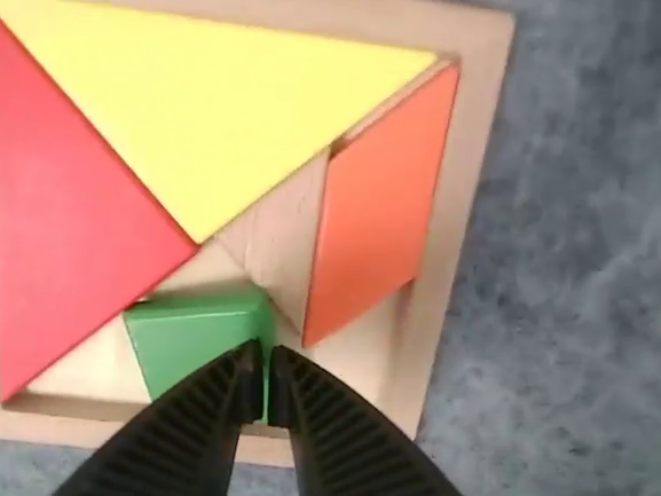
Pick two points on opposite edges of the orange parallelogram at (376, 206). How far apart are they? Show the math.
Actual size ≈ 2.6 cm
Edges: (324, 195), (429, 217)
Size in the image = √((429 - 324)² + (217 - 195)²) = 107 px
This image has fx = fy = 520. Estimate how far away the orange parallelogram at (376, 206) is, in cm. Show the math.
Depth = focal length × actual size / size in the image = 520 × 2.6 / 107 = 12.6 cm
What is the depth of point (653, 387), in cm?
14.8
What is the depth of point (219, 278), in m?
0.134
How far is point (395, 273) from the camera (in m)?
0.128
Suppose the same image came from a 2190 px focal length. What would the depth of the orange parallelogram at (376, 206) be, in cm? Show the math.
Depth = focal length × actual size / size in the image = 2190 × 2.6 / 107 = 53.2 cm
